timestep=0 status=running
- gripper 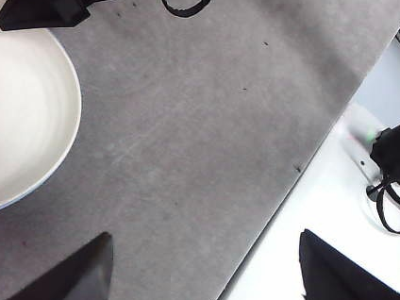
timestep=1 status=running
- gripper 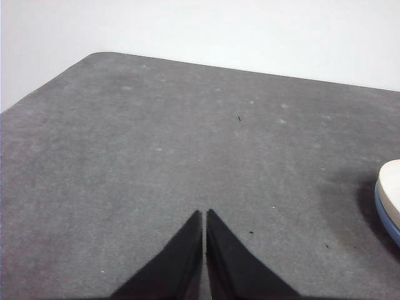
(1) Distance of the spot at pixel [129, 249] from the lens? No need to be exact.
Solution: 0.24 m
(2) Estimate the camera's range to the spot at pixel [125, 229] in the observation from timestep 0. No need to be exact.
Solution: 0.36 m
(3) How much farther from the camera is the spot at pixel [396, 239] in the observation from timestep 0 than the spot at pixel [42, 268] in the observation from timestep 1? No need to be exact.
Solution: 0.27 m
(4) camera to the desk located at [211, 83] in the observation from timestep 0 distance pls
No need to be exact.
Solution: 0.46 m
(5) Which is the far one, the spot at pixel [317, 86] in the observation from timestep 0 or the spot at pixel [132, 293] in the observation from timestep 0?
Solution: the spot at pixel [317, 86] in the observation from timestep 0
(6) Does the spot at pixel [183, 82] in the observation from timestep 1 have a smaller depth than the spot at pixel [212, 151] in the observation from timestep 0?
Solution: no
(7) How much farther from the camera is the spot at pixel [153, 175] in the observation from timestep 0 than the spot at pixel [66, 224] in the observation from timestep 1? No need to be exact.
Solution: 0.13 m
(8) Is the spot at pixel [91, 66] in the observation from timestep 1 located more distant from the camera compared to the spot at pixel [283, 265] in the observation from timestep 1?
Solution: yes
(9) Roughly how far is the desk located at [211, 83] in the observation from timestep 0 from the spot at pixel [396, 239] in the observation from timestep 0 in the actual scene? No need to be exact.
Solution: 0.28 m
